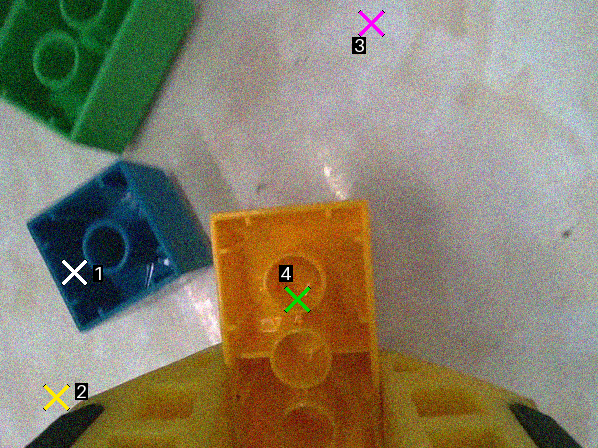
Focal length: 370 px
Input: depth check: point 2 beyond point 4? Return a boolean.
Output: True
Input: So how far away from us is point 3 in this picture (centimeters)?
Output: Approximately 10 cm.
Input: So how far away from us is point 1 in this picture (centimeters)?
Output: Approximately 10 cm.
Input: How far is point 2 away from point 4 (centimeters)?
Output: Approximately 10 cm.
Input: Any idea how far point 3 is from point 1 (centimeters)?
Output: Approximately 10 cm.
